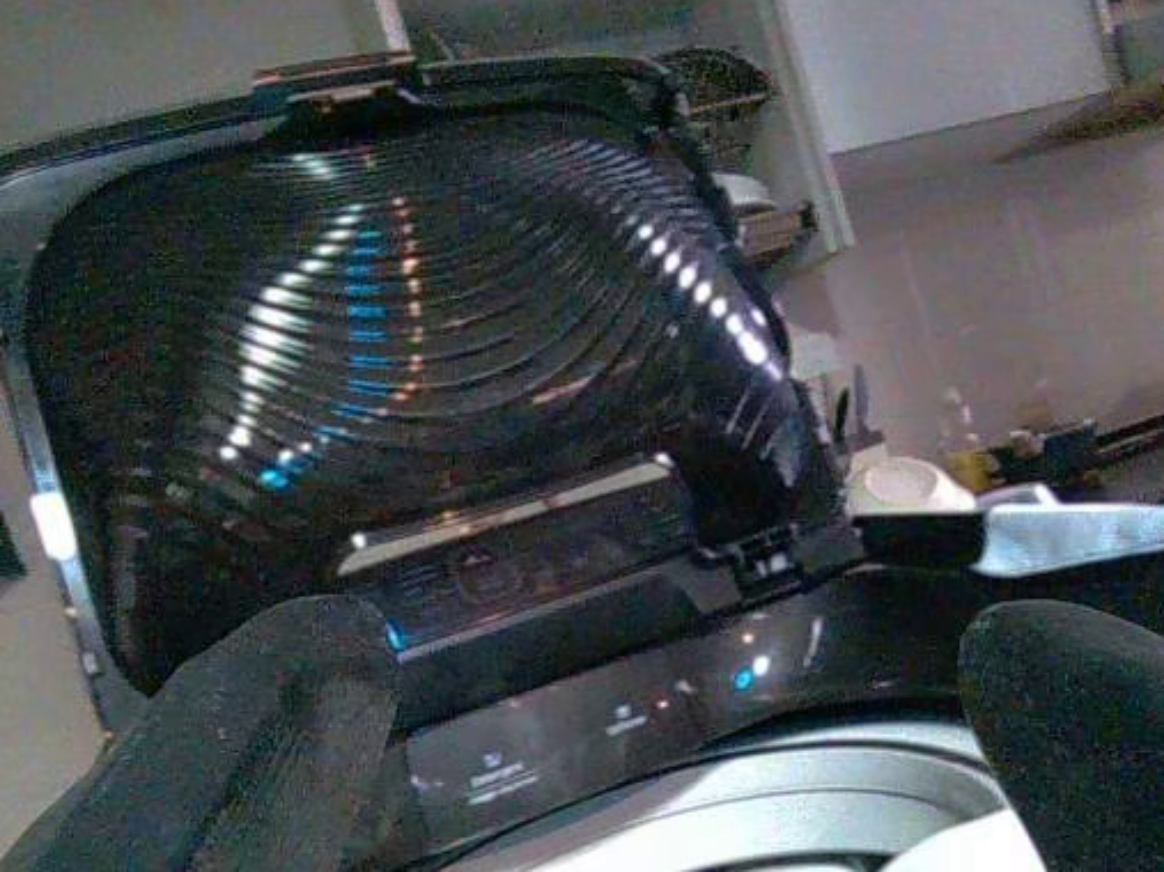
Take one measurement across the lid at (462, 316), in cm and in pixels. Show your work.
Physical span ≈ 47.0 cm
Opposite edges: (21, 427), (734, 249)
Apparent span = √((734 − 21)² + (427 − 249)²) = 735 px
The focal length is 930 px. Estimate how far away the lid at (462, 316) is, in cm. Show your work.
Depth = focal length × physical span ÷ apparent span = 930 × 47.0 ÷ 735 = 59.5 cm
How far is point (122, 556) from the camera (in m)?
0.52
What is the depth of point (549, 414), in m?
0.57
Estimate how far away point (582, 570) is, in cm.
62.0
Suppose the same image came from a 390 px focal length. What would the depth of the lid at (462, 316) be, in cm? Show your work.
Depth = focal length × physical span ÷ apparent span = 390 × 47.0 ÷ 735 = 24.9 cm
